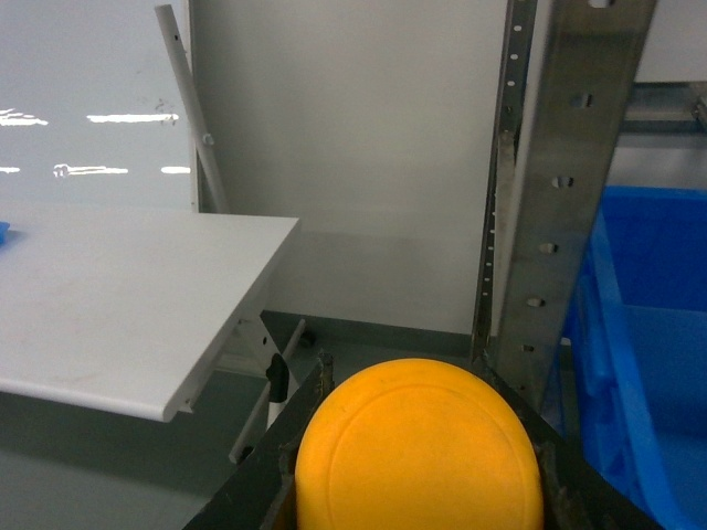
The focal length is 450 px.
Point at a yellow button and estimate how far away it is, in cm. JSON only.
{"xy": [413, 446], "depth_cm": 6.6}
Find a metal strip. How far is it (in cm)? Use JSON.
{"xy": [592, 49], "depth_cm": 23.1}
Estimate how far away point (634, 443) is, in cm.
26.4
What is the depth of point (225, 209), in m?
1.046
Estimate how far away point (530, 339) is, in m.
0.367
